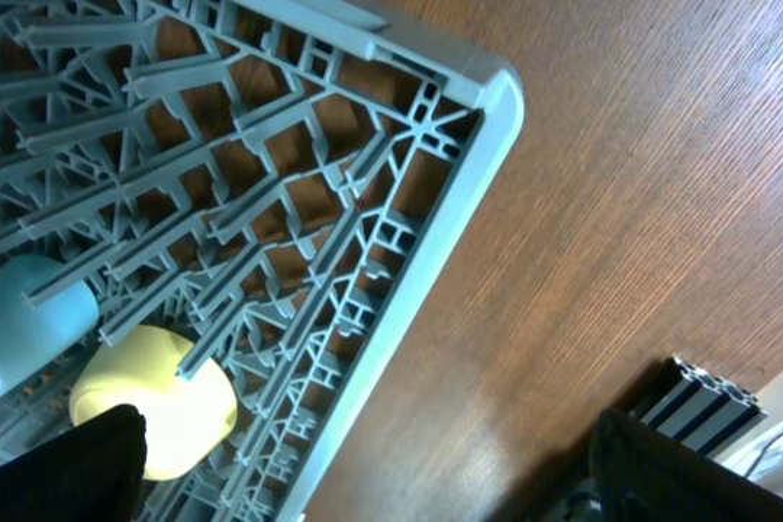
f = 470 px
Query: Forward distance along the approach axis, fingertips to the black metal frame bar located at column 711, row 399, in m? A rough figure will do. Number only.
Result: 0.16
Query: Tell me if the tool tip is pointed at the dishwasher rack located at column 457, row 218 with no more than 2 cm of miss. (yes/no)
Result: no
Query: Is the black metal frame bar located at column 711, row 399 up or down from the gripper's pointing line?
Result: down
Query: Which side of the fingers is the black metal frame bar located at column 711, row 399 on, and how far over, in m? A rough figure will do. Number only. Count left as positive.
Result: -0.22
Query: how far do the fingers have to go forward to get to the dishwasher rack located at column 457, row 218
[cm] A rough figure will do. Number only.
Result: 19
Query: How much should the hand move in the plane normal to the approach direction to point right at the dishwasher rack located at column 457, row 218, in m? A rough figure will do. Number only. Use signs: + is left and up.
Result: (-0.05, -0.02)
